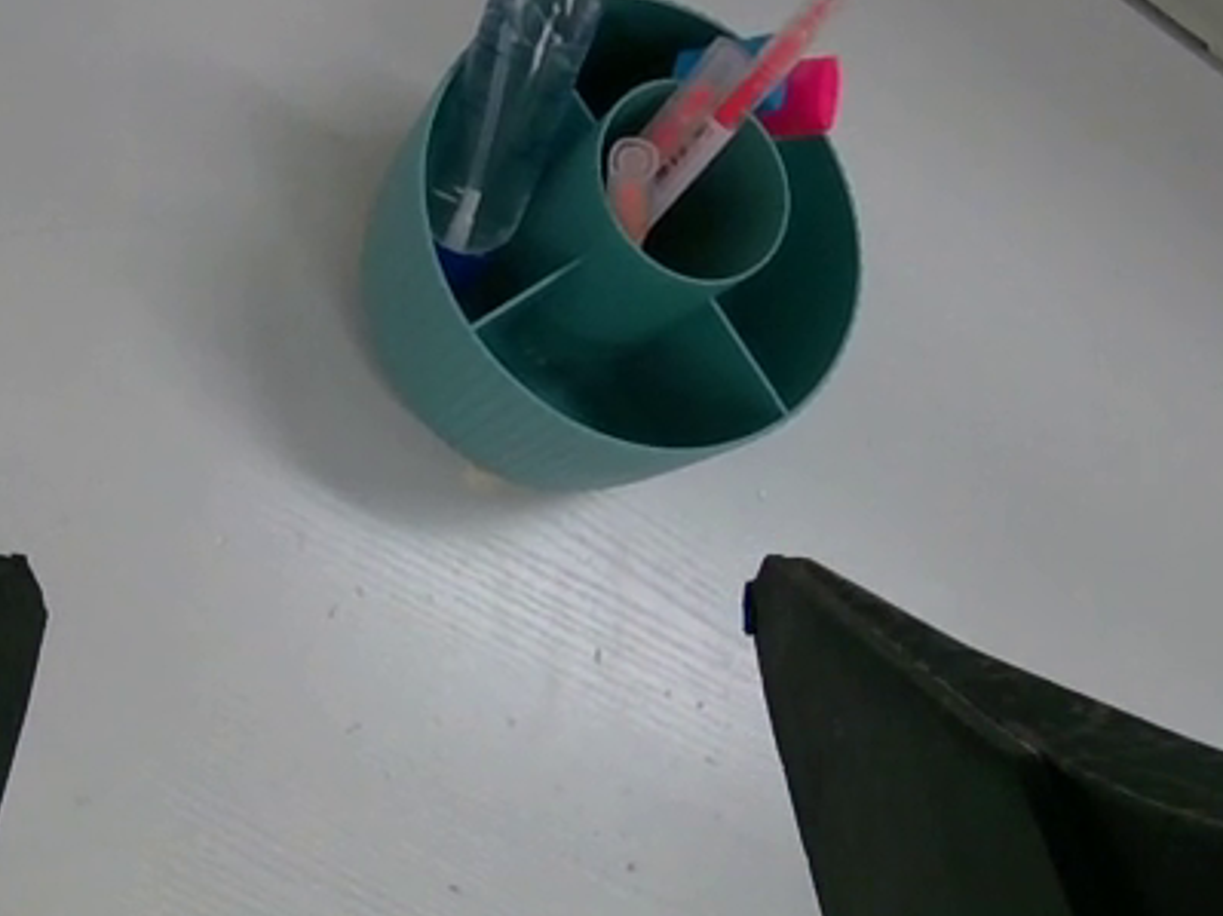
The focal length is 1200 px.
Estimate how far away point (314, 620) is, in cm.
40.3
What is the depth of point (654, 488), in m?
0.453
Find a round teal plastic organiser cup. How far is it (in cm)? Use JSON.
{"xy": [611, 359], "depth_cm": 40.2}
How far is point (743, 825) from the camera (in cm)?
43.7
